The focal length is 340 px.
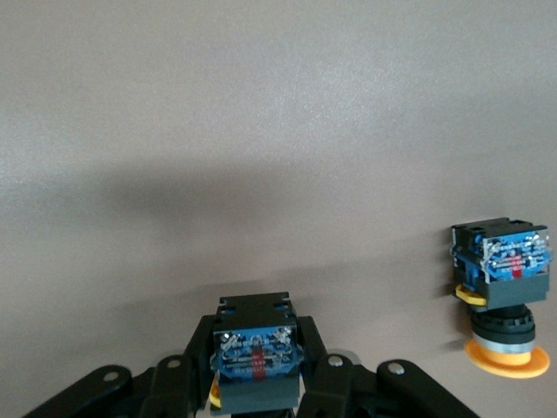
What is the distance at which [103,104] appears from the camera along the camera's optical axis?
162 mm

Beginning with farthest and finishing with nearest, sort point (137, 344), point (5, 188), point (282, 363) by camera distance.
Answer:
point (137, 344) → point (5, 188) → point (282, 363)

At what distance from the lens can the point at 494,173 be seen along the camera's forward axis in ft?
0.600

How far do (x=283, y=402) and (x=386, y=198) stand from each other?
0.111 meters

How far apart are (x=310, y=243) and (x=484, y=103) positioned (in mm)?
118

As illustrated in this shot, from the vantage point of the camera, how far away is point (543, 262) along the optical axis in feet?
0.537

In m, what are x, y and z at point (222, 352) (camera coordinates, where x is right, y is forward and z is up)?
(-0.023, 0.132, -0.056)

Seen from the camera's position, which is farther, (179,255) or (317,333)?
(179,255)

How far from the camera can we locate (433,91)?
172 mm

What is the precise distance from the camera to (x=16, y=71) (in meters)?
0.157

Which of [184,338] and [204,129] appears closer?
[204,129]

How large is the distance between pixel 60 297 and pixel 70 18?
0.455 feet

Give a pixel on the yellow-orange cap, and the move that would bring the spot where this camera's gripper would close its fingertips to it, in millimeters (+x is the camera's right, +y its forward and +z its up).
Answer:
(505, 358), offset (128, 10, -17)

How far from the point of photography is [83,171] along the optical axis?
0.167 m

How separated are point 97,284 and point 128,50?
4.71 inches

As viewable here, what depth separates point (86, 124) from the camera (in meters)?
0.163

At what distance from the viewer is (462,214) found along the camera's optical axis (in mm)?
186

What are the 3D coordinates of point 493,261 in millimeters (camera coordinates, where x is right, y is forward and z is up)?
(104, 164, -25)
